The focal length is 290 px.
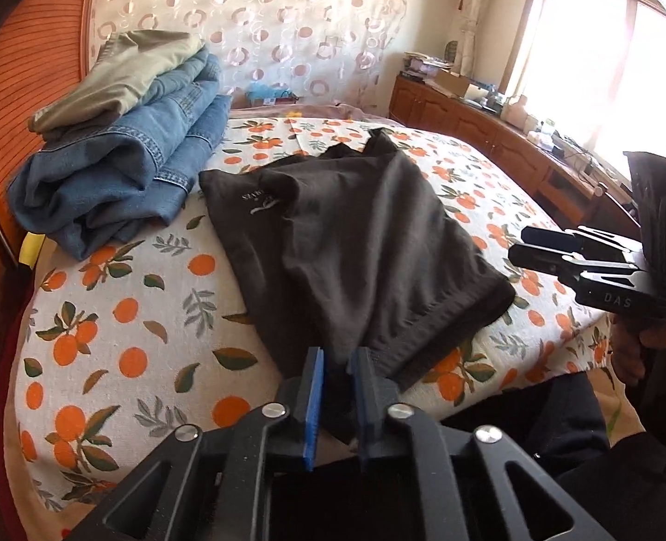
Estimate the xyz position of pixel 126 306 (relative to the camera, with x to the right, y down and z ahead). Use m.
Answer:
(-0.147, 0.023, 0.164)

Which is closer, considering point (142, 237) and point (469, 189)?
point (142, 237)

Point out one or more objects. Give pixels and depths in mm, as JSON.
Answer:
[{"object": "dark grey cotton pants", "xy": [346, 245], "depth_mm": 205}]

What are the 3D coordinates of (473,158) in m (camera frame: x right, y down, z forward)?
(0.277, -0.226, 0.491)

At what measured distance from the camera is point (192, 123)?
248mm

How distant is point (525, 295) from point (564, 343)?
0.066m

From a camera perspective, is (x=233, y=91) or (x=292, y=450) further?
(x=233, y=91)

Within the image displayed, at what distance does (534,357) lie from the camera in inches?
7.40

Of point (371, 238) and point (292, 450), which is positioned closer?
point (292, 450)

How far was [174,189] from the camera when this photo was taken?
224 mm

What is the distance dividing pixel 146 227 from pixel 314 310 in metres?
0.181

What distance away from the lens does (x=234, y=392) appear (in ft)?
0.469

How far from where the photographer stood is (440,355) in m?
0.170

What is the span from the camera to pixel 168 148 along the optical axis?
0.203m

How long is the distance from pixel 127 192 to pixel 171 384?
15.3cm

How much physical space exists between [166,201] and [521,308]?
33.5 centimetres

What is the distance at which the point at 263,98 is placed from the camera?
1.645 meters

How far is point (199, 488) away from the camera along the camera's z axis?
50 millimetres
